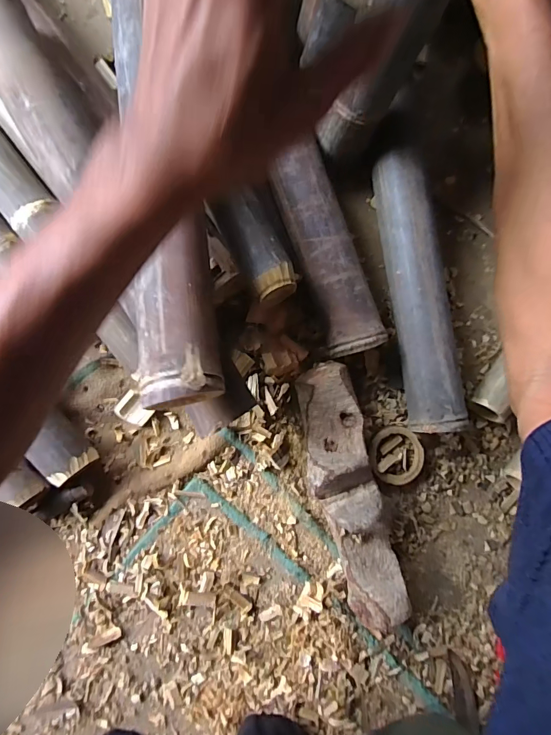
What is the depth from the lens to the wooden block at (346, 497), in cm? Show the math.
Edges: (313, 368), (382, 635)
Physical span parallel to the image plane ≈ 36.5 cm
Apparent span = √((382 − 313)² + (635 − 368)²) = 276 px
Focal length ≈ 410 px
Depth = focal length × physical span ÷ apparent span = 410 × 36.5 ÷ 276 = 54.2 cm
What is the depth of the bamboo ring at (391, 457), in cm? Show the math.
Edges: (396, 424), (396, 486)
Physical span parallel to the image plane ≈ 8.7 cm
Apparent span = 486 − 424 = 62 px
Depth = focal length × physical span ÷ apparent span = 410 × 8.7 ÷ 62 = 57.5 cm
